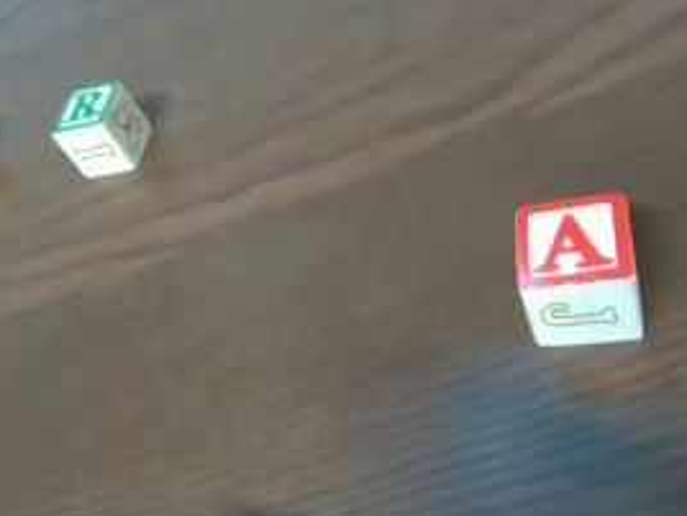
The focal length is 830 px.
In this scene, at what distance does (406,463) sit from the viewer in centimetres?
24.2

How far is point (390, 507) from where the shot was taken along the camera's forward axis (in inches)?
9.27

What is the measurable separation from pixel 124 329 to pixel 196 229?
51mm

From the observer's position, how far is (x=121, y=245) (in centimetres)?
34.6

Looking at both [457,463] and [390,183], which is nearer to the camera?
[457,463]

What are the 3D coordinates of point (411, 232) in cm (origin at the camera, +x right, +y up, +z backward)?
(2.3, 0.9, -29.5)

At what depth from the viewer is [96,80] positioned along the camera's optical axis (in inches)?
17.16

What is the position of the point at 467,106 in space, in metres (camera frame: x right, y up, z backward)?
(0.046, 0.057, -0.324)

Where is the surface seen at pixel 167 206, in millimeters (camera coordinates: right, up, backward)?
(-75, 22, -351)

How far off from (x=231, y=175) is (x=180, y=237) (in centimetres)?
3.5

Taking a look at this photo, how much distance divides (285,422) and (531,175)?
0.388ft

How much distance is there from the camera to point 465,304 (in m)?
0.269

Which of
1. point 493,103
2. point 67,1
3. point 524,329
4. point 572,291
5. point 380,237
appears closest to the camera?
point 572,291

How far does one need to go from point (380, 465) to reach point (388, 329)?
4.7 centimetres

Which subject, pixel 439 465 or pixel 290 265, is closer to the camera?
pixel 439 465

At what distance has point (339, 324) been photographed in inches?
11.06

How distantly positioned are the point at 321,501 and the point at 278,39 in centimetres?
23.5

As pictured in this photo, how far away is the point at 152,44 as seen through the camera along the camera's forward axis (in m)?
0.437

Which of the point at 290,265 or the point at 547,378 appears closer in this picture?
the point at 547,378

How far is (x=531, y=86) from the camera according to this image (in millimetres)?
319

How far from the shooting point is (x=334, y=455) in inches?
9.89

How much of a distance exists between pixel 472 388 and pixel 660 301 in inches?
2.30

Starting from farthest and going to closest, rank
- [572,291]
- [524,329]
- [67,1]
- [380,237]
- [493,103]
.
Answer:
[67,1] → [493,103] → [380,237] → [524,329] → [572,291]
